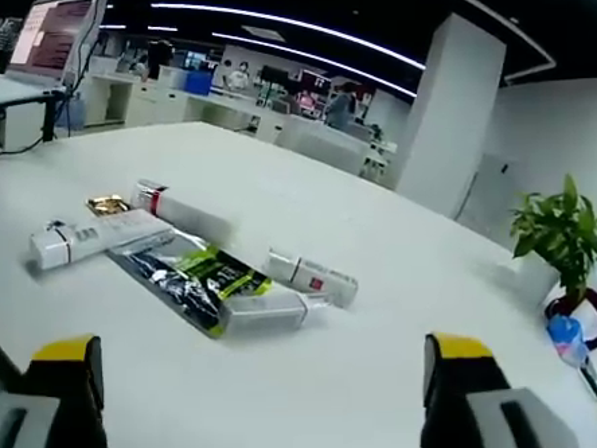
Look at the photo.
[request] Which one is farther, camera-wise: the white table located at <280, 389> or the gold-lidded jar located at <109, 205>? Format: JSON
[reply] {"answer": "gold-lidded jar"}
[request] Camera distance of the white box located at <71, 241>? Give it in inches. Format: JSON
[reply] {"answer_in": 8.4}
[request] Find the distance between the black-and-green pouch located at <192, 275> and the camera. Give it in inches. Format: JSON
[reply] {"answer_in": 11.3}
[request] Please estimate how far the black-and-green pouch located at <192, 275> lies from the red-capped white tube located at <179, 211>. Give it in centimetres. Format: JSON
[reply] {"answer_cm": 11.4}
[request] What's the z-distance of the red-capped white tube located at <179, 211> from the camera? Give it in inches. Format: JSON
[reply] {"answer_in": 14.2}
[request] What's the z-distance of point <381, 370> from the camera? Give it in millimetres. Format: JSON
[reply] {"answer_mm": 261}
